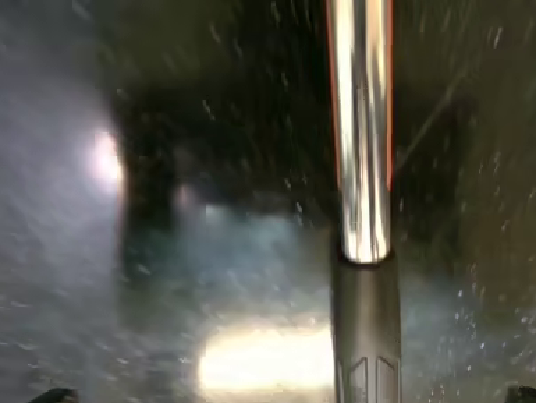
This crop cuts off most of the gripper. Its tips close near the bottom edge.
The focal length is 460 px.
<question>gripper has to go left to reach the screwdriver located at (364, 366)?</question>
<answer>No.</answer>
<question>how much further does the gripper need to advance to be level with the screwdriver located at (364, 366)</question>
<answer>About 8 mm.</answer>
